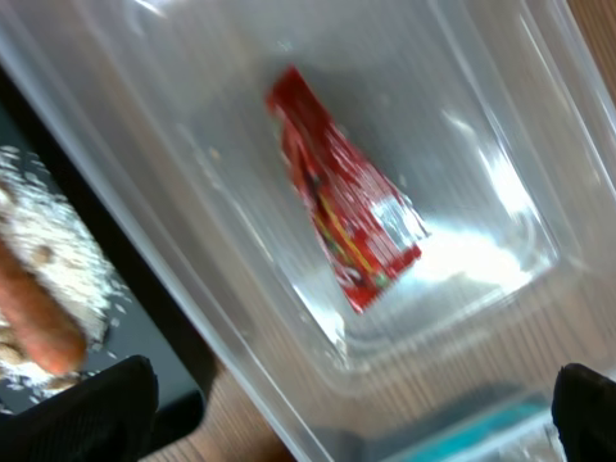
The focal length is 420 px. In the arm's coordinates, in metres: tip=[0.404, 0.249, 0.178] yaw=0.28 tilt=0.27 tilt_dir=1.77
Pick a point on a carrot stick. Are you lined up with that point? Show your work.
Carrot stick: pixel (45, 329)
Where the gripper would land: (349, 233)
Offset right in the image: about -0.191 m
Offset up in the image: about -0.057 m
Image right, in the arm's axes = (cos(yaw), sin(yaw)) = (cos(0.28), sin(0.28)) = (0.961, 0.276)
Image up, in the arm's axes = (-sin(yaw), cos(yaw)) = (-0.276, 0.961)
Move = offset right * image right + offset up * image up = -0.191 * (0.961, 0.276) + (-0.057) * (-0.276, 0.961) = (-0.168, -0.107) m
New position = tip + move = (0.404, 0.249) + (-0.168, -0.107) = (0.236, 0.142) m
Length of the move = sqrt((-0.168)^2 + (-0.107)^2) = 0.199 m
Lined up (within 0.02 m)? 0.199 >= 0.02, so no
